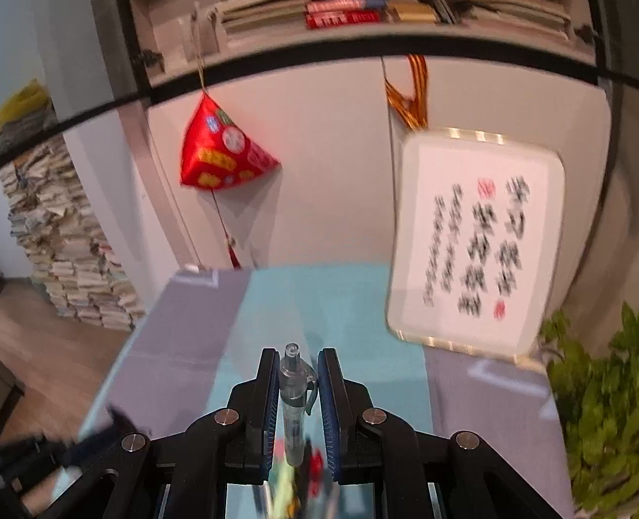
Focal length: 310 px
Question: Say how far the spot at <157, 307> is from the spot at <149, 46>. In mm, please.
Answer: 605 mm.

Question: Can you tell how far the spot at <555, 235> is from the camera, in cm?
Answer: 25.8 cm.

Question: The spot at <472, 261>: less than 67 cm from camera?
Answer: Yes.

